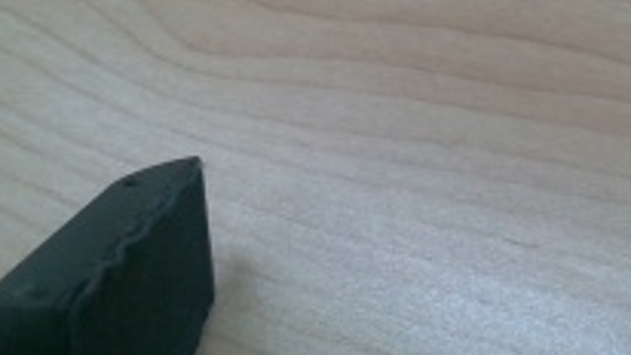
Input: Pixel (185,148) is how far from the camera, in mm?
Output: approximately 119 millimeters
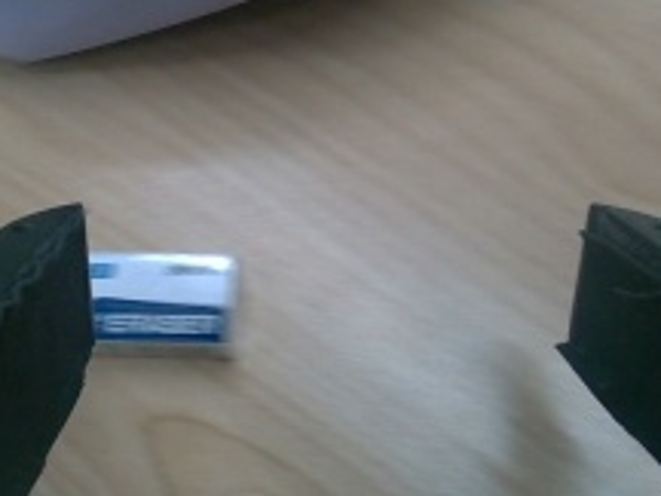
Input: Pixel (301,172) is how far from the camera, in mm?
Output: approximately 145 millimeters
